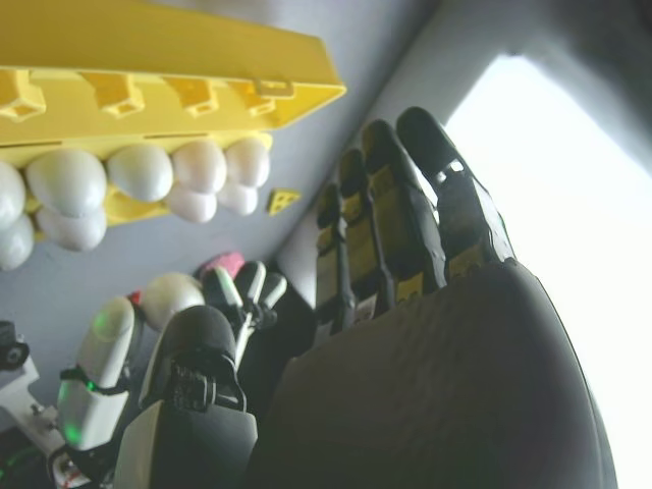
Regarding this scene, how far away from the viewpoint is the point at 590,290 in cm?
36.9

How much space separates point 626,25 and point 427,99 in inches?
7.37

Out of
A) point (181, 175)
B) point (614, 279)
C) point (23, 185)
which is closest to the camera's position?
point (23, 185)

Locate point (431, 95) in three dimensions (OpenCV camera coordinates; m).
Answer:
(0.097, -0.192, 0.392)

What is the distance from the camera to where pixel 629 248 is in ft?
1.084

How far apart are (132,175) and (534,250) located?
398 millimetres

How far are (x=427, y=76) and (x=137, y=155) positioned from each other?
0.317 m

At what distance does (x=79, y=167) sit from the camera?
20.4 cm

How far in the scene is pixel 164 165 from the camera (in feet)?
0.796

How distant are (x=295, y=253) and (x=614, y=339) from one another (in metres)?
0.492

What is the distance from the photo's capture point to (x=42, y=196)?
0.199m

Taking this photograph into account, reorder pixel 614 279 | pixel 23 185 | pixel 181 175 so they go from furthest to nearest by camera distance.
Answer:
pixel 614 279
pixel 181 175
pixel 23 185

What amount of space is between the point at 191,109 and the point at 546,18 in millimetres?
318

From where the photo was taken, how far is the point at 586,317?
1.255 ft

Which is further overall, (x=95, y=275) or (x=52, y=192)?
(x=95, y=275)

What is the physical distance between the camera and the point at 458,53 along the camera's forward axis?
14.06 inches

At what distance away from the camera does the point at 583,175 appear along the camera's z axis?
32.7 centimetres

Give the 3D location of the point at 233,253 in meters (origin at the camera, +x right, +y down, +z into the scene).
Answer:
(-0.186, -0.011, 0.544)

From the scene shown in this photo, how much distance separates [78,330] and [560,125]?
24.86 inches

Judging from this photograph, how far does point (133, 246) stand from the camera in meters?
0.381

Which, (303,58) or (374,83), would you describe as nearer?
(303,58)

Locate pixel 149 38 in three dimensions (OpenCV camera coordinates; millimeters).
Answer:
(-91, -101, 150)

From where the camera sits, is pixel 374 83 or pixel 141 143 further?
pixel 374 83
